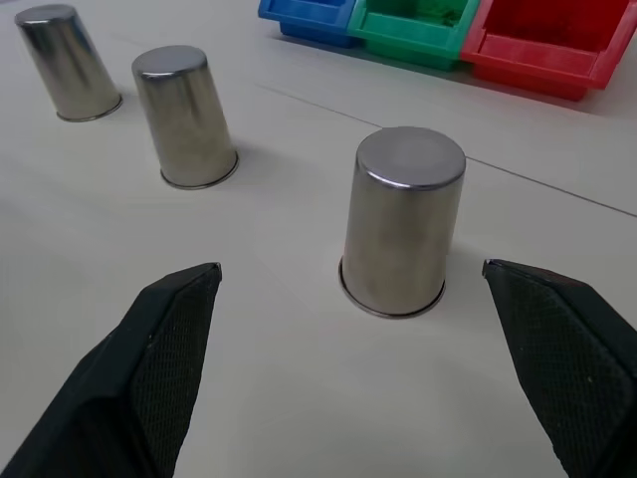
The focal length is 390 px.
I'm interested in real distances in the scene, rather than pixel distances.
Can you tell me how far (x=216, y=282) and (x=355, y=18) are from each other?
0.373 metres

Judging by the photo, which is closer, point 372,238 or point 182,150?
point 372,238

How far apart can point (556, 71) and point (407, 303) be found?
259 mm

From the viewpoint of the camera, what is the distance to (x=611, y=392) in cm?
6.0

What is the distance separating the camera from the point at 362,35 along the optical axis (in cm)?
38.8

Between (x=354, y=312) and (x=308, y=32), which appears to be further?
(x=308, y=32)

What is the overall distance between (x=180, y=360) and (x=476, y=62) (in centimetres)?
36.9

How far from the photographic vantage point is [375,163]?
0.167 meters

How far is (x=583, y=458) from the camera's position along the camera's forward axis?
65mm

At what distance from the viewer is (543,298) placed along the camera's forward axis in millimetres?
78

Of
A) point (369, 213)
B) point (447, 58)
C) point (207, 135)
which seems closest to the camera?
point (369, 213)

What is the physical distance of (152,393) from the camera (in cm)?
6.3

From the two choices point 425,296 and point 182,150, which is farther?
point 182,150

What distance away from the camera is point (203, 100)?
0.246 meters

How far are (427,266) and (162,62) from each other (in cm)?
19.4

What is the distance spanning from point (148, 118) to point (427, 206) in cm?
19.0

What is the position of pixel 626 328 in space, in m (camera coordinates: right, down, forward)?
(0.054, 0.015, 0.066)

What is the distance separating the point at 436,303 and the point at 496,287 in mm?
111

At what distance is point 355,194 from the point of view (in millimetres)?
179

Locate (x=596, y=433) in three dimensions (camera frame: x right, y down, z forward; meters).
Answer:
(0.046, 0.032, 0.063)

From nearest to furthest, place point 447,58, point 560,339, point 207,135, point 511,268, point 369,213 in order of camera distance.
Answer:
1. point 560,339
2. point 511,268
3. point 369,213
4. point 207,135
5. point 447,58

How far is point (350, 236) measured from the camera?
19.5 cm

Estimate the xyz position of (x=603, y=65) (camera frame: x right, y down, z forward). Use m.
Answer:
(0.231, -0.136, 0.306)
